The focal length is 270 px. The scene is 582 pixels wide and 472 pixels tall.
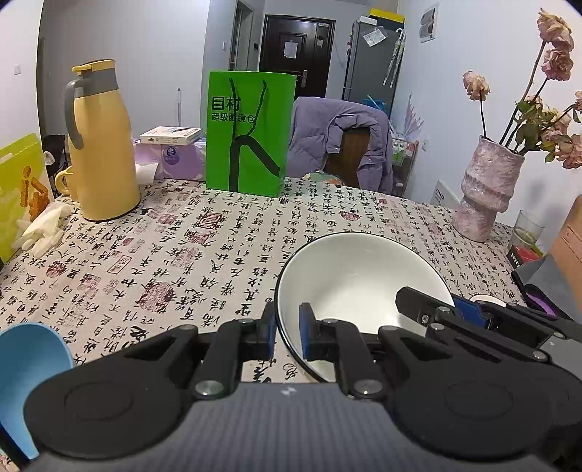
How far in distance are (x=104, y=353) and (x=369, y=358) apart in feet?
1.038

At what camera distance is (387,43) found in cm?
227.9

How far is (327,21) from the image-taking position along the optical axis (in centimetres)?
352.2

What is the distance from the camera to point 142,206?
1.728 feet

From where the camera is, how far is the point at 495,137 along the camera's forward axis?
90.9cm

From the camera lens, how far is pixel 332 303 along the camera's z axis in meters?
0.197

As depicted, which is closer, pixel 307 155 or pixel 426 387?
pixel 426 387

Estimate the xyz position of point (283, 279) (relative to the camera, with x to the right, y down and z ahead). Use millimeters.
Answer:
(-4, 22, 162)

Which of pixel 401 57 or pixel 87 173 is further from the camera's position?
pixel 401 57

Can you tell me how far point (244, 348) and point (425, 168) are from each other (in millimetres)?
1982

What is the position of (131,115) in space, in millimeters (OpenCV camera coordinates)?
(-1861, -1487, 2552)

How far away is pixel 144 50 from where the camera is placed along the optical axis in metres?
2.118

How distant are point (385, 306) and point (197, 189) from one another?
21.43 inches

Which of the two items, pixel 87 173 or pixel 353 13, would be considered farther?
pixel 353 13

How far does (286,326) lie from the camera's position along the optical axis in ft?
0.482

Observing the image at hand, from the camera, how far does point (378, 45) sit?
7.606 feet

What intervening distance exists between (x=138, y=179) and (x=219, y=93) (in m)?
0.283

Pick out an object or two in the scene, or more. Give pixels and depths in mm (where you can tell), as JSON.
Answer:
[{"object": "blue bowl", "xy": [29, 359]}, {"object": "large white bowl", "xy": [357, 276], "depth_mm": 202}, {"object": "table", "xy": [182, 254], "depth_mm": 418}]
